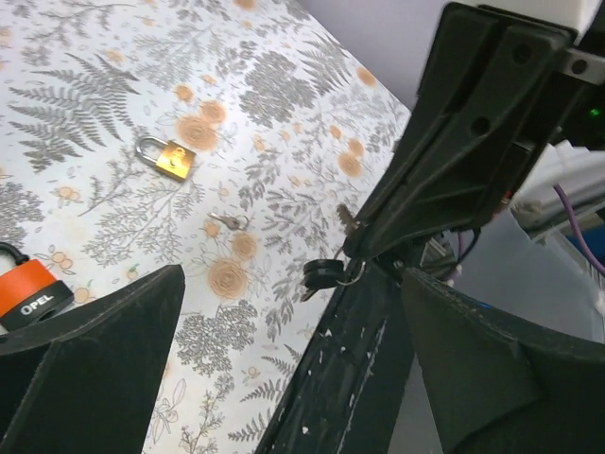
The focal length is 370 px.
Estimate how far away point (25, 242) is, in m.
0.294
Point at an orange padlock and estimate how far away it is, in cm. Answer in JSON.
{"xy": [28, 288], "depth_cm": 26.4}
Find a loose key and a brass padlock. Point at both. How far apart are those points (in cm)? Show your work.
Loose key: pixel (227, 222), depth ≈ 39.3 cm
Brass padlock: pixel (166, 157), depth ≈ 37.8 cm
Difference in the image plane ≈ 8.9 cm
Depth difference = 39.3 - 37.8 = 1.5 cm
Distance = √(difference in the image plane² + depth difference²) = √(8.9² + 1.5²) = 9.0 cm
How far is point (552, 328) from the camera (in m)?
0.635
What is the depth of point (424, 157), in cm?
18.1
